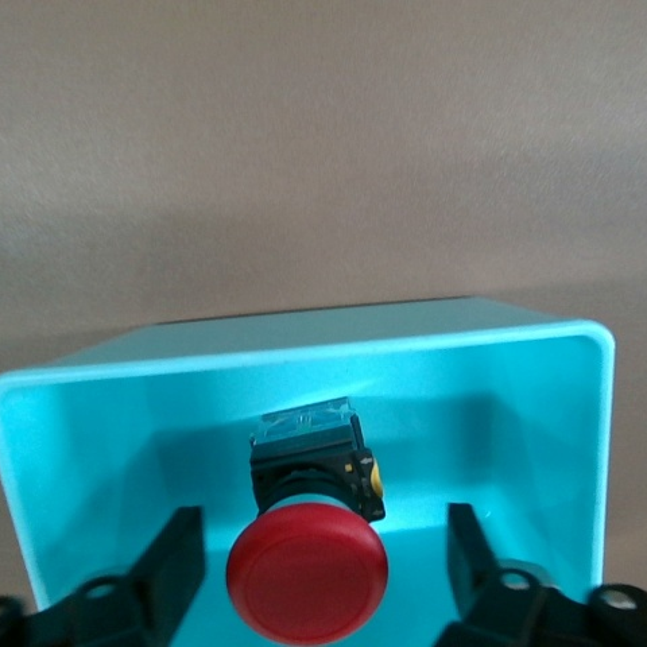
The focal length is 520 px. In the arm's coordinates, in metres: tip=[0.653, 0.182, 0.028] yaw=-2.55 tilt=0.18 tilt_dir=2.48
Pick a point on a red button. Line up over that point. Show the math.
Red button: at (306, 566)
Where the gripper would land: (327, 526)
Error right in the picture ≈ -0.004 m
Error up in the picture ≈ 0.022 m, after correcting for the viewing angle (in raw pixels, the point is below the landing spot)
Picture right, in the arm's axes = (cos(yaw), sin(yaw)) = (cos(-2.55), sin(-2.55)) = (-0.830, -0.558)
Picture up, in the arm's axes = (-sin(yaw), cos(yaw)) = (0.558, -0.830)
Move = error right × picture right + error up × picture up = -0.004 × (-0.830, -0.558) + 0.022 × (0.558, -0.830) = (0.016, -0.016) m
New position = tip + move = (0.653, 0.182) + (0.016, -0.016) = (0.669, 0.166) m
Length of the move = √(0.016² + (-0.016)²) = 0.023 m
Lined up before the move (within 0.02 m)? 0.023 ≥ 0.02, so no
